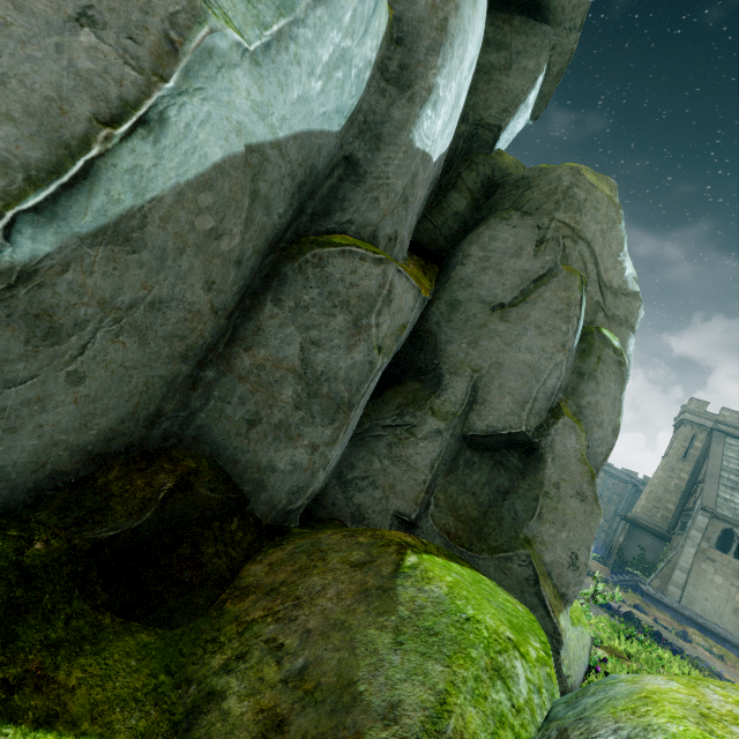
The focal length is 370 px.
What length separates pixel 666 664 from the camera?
960 centimetres

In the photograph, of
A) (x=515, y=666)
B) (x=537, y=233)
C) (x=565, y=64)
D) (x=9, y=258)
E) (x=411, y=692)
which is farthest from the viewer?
(x=565, y=64)

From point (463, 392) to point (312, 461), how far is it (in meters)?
2.69

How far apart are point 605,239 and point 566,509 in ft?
16.1

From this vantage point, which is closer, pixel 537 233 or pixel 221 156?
pixel 221 156

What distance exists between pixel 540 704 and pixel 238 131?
4.61 metres

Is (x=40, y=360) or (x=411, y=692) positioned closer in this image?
(x=411, y=692)

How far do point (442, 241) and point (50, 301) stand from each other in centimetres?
683

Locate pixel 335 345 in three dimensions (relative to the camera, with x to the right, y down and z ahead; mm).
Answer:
(-402, -279, 4355)

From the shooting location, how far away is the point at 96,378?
2916mm

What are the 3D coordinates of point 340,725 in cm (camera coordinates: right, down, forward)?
(-17, 210, 218)

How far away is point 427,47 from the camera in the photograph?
15.2 feet

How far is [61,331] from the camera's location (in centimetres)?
255

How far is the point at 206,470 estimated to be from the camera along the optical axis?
3873 mm

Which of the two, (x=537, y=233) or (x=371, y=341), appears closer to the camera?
(x=371, y=341)

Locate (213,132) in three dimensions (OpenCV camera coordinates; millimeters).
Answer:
(-1153, -1748, 2723)

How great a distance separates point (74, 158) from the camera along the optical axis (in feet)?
6.95

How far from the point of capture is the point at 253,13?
2.70 m

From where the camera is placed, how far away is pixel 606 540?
145 feet

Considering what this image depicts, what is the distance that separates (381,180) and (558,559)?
18.4ft

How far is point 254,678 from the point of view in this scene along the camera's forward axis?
8.50 ft

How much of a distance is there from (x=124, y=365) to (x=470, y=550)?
15.8 feet

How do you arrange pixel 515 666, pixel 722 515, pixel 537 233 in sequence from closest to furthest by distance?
pixel 515 666
pixel 537 233
pixel 722 515
